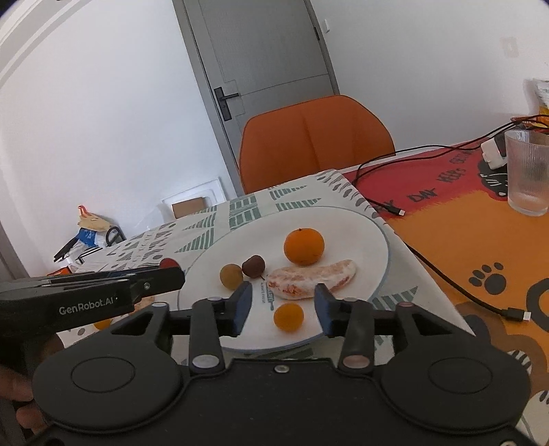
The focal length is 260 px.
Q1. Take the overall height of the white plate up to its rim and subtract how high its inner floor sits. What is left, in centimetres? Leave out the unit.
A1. 3.4

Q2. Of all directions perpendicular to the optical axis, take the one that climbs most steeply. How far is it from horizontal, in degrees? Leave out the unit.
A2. 64

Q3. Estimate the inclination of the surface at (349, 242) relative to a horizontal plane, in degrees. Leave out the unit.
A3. 35

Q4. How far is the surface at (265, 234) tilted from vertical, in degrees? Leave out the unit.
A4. 53

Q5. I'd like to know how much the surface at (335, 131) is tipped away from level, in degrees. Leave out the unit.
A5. 69

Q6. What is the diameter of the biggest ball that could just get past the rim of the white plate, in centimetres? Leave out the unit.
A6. 18.9

